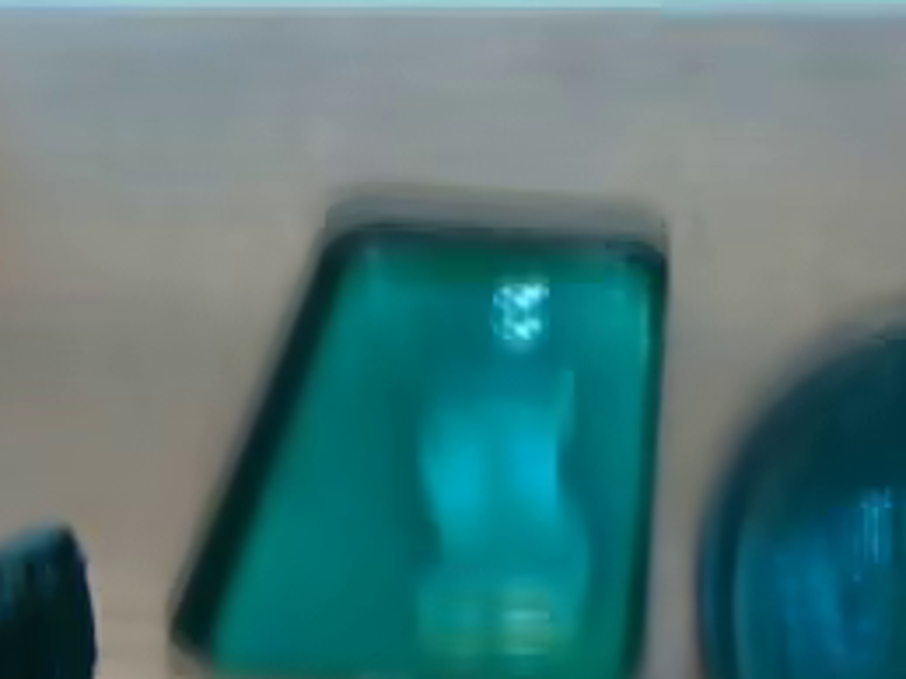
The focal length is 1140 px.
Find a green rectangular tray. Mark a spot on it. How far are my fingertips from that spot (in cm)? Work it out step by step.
Where the fingertips would meet: pixel (546, 588), depth ≈ 9.5 cm
Green rectangular tray: pixel (421, 558), depth ≈ 50.4 cm
Forward = object depth - fingertip depth = 50.4 - 9.5 = 40.9 cm
Right of the fingertips ≈ -6.0 cm
Down from the fingertips ≈ 13.1 cm
Total distance = √(forward² + right² + down²) = √(40.9² + (-6.0)² + 13.1²) = 43.4 cm
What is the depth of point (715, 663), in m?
0.458
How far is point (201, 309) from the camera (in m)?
0.629
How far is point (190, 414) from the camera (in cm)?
57.2
